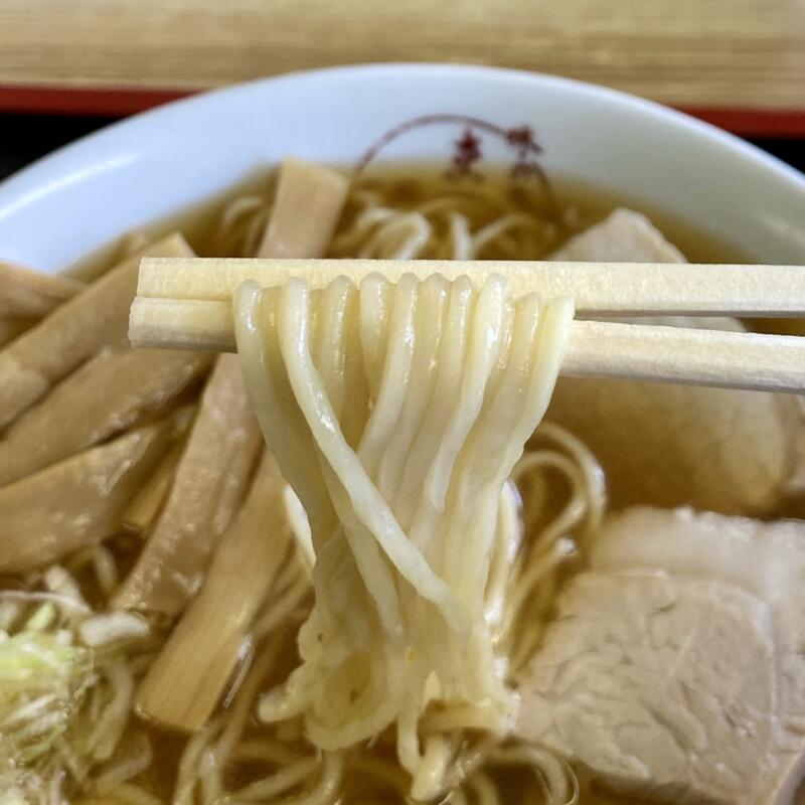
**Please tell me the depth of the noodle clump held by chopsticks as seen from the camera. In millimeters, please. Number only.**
220

